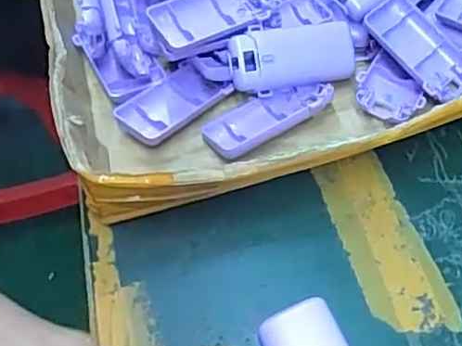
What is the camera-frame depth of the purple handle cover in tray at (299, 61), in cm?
43.4
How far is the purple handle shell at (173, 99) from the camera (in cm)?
43.1
